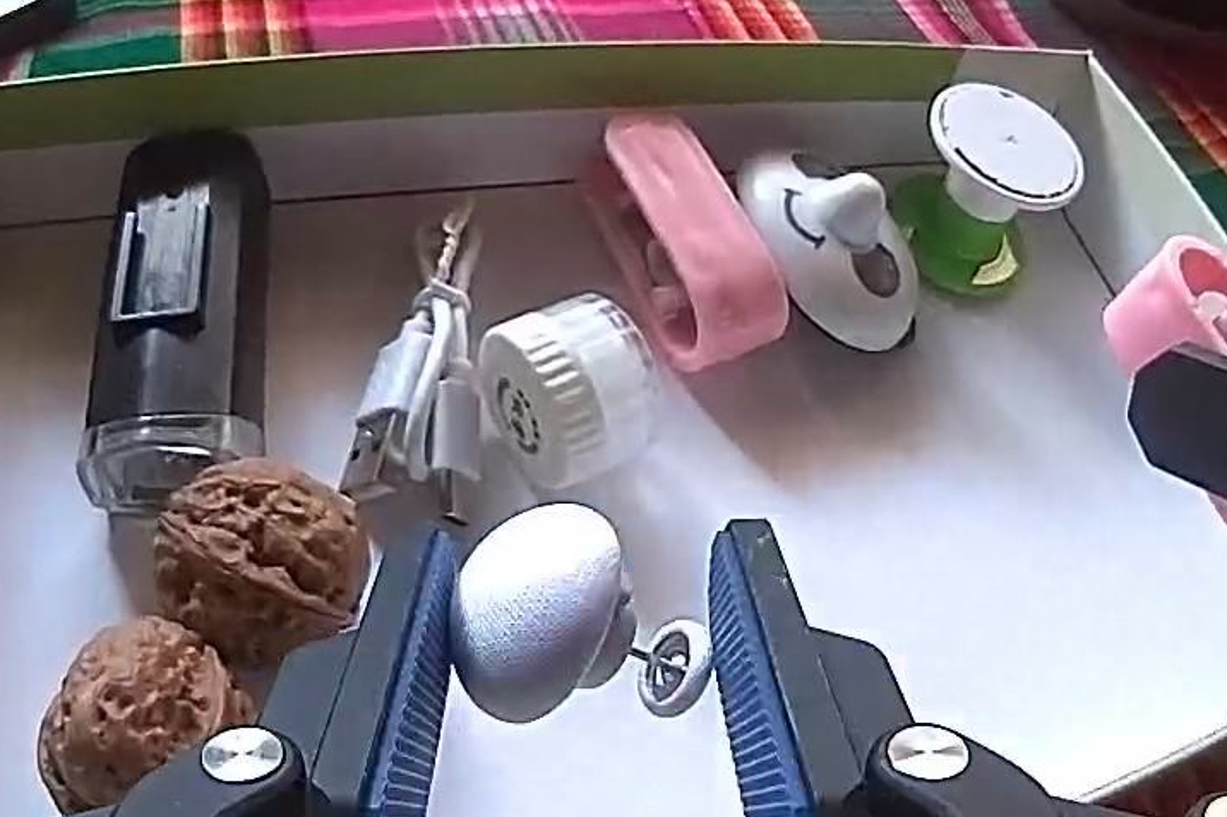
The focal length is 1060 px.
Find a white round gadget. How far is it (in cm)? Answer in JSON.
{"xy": [564, 375], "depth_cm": 15.2}
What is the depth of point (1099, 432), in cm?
19.5
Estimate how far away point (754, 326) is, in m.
0.18
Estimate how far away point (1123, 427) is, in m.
0.20
